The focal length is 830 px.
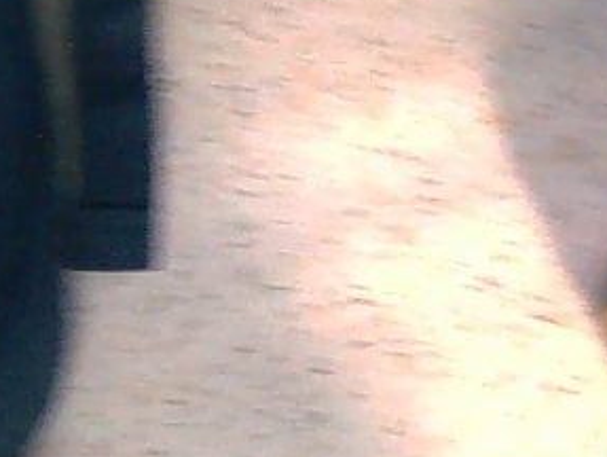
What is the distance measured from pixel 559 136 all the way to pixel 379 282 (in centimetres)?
6.6

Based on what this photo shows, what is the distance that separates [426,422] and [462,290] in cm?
3.7

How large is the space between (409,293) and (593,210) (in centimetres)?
5.7

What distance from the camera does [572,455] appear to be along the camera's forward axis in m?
0.235

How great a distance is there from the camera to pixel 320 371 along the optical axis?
0.763 ft

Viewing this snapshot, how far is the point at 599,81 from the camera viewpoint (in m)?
0.241

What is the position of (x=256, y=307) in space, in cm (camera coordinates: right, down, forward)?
(-1.3, 2.2, 23.2)

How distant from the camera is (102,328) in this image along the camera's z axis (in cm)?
22.9

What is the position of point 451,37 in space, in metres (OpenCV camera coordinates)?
(0.042, -0.055, 0.239)

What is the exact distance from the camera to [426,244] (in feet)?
0.774

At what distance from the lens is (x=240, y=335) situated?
0.231 metres

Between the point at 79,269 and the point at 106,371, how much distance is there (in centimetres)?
2.9

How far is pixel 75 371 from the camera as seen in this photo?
22.8 centimetres

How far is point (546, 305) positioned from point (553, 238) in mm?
19

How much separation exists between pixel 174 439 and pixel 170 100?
9.4 centimetres

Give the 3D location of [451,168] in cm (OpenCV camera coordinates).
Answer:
(4.1, -1.7, 23.7)

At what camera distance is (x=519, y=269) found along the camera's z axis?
9.34 inches

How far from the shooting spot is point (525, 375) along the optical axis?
0.236m
